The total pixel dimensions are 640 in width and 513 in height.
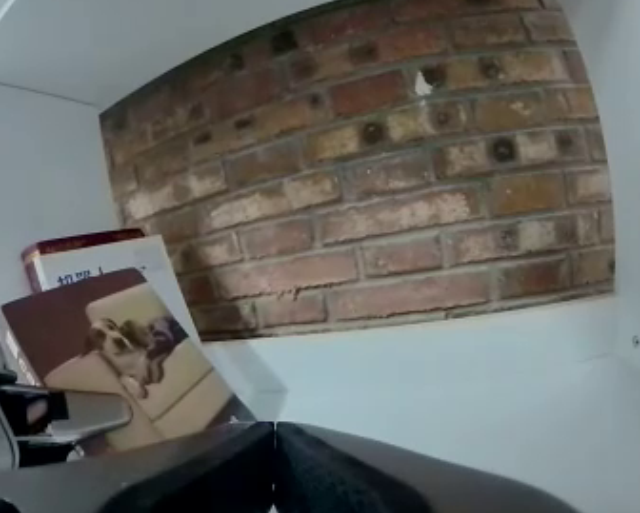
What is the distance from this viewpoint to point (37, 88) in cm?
25.8

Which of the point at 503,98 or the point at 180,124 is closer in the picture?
the point at 503,98

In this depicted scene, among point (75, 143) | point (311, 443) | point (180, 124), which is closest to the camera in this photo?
point (311, 443)

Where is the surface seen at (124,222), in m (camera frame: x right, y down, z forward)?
(-0.386, -0.076, 0.498)

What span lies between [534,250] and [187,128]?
57.2 cm

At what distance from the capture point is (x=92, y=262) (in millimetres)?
277

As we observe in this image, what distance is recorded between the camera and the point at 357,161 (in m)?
0.406

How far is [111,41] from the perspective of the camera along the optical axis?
25.6 centimetres

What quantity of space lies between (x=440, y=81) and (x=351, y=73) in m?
0.125

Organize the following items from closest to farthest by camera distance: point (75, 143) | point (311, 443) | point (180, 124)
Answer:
point (311, 443), point (75, 143), point (180, 124)

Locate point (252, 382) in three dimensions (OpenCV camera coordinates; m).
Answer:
(-0.094, 0.181, 0.381)

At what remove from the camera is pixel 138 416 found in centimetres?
18.7

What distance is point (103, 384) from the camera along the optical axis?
182mm

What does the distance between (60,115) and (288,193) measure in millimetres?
370

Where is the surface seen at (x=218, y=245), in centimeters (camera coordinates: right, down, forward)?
(-17.0, -2.1, 46.5)

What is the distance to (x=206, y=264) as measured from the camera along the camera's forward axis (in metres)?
0.474

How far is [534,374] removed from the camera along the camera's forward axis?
0.275 metres

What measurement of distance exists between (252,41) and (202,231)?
32.6cm

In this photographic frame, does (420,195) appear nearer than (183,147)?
Yes

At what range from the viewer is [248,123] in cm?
42.5

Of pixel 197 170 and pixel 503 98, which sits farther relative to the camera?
pixel 197 170

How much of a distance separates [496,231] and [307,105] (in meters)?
0.321

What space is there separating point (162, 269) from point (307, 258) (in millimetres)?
218
